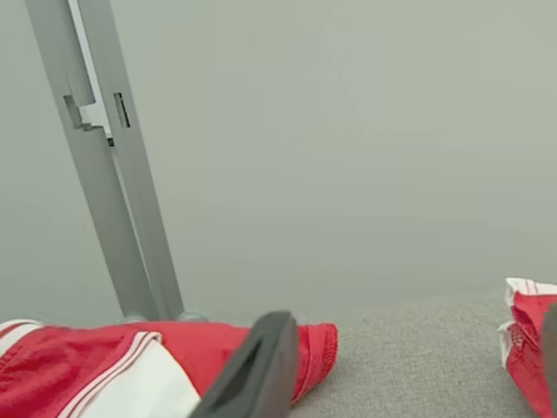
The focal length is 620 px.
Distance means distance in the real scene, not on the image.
Measure how far pixel (165,162) and pixel (61,8) are from each other.
about 18 cm

Please give distance of pixel (491,386) from pixel (129,104).
about 51 cm

Need depth of pixel (129,104) from the camera.
about 70 cm

